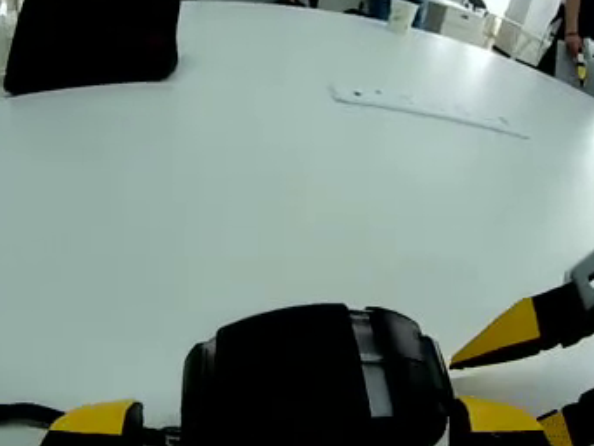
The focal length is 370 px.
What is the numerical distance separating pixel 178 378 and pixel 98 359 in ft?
0.140

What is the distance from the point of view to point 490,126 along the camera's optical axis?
1.462 feet

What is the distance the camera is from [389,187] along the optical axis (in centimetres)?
29.1

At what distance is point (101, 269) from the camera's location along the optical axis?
192 mm

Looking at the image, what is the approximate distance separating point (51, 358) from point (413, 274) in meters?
0.217

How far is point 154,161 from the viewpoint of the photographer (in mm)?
274

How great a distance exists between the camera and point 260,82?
415 millimetres

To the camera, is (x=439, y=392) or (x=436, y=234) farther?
(x=436, y=234)

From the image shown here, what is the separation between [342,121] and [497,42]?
578.6cm

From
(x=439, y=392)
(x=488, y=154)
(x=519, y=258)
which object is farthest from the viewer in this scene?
(x=488, y=154)

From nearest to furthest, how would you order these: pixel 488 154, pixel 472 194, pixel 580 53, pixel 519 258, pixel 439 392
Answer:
pixel 439 392 < pixel 519 258 < pixel 472 194 < pixel 488 154 < pixel 580 53

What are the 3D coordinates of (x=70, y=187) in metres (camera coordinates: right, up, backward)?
(-0.171, 0.028, -0.239)

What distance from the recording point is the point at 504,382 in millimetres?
171

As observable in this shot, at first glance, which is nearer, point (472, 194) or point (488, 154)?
point (472, 194)

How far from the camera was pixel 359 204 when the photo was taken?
26.8 cm

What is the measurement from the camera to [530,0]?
12.467 ft

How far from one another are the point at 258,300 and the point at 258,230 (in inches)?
2.10

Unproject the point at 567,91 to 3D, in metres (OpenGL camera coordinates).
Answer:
(0.843, 0.423, -0.869)

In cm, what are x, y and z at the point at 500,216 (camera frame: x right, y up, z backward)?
(17.9, 0.6, -28.8)

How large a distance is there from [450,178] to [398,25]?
2.079 feet

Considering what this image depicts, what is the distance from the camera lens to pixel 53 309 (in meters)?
0.166

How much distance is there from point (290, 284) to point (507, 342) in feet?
0.396

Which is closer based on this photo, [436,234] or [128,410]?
[128,410]
